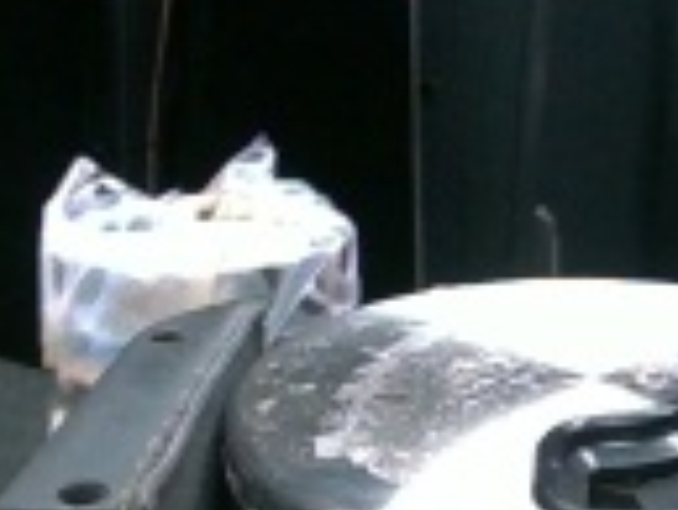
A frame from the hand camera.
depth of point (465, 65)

Looks like 161.4 centimetres.

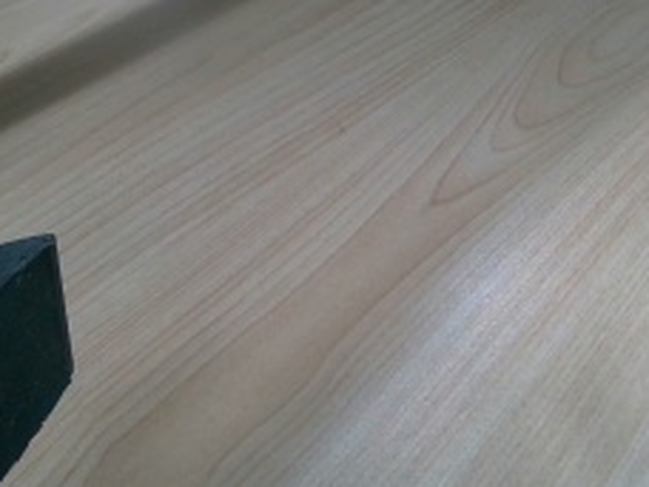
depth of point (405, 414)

Looks like 13.3 centimetres.

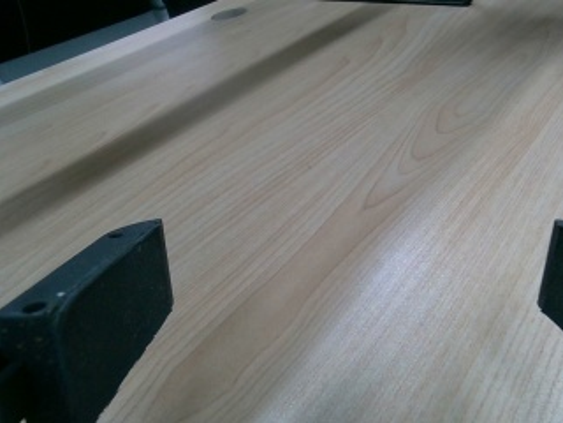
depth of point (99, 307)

Looks like 7.3 centimetres.

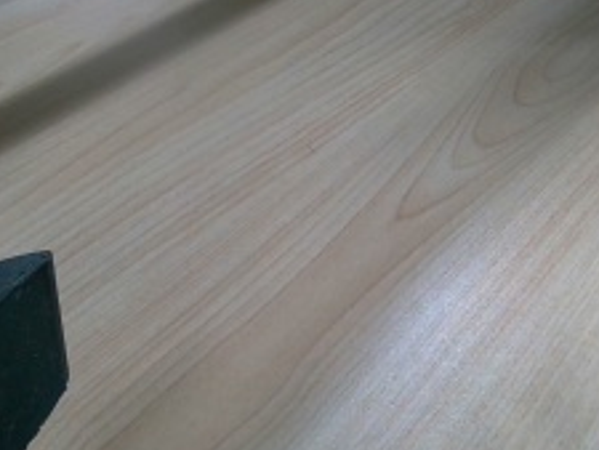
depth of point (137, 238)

Looks like 18.4 centimetres.

